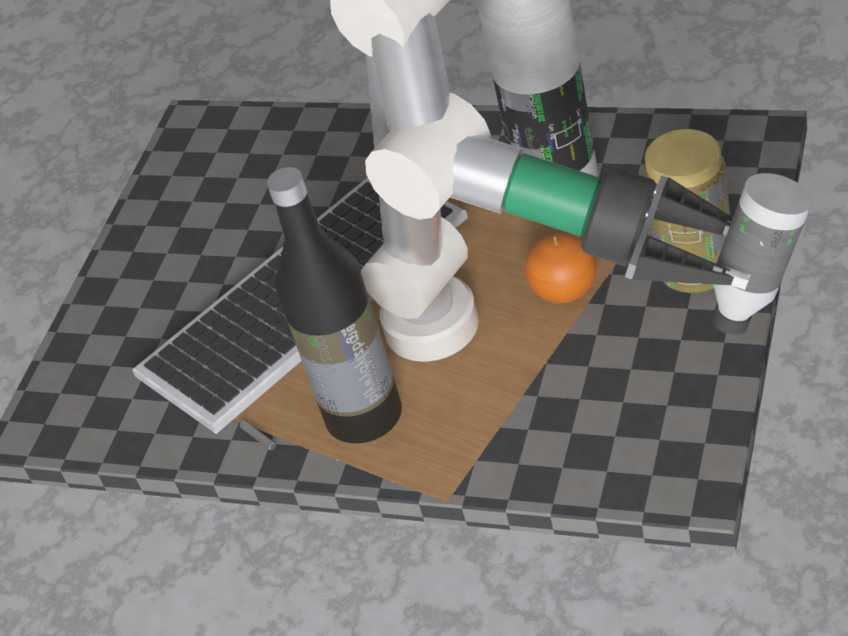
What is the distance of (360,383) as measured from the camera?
1573 millimetres

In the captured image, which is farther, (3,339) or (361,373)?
(3,339)

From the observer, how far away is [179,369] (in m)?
1.724

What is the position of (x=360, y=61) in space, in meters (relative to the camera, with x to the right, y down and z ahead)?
(-0.119, -0.483, 3.262)

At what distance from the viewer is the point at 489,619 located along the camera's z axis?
2.338 m

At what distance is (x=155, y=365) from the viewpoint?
1.730 m

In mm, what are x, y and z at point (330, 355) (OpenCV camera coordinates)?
(-83, 34, 1542)

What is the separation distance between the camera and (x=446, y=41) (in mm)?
3252

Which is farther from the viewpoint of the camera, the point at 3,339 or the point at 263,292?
the point at 3,339

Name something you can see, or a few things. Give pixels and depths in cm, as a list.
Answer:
- bottle [759, 247]: 132.4 cm

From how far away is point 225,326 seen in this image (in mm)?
1749

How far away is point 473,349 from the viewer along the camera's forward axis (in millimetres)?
1684

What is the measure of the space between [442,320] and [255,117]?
46.3 cm

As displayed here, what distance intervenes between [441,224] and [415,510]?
27.1 cm

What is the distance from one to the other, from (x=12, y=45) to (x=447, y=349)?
2130 mm

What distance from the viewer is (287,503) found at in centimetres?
162.0

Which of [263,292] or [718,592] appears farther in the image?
[718,592]

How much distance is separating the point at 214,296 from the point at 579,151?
1.338ft
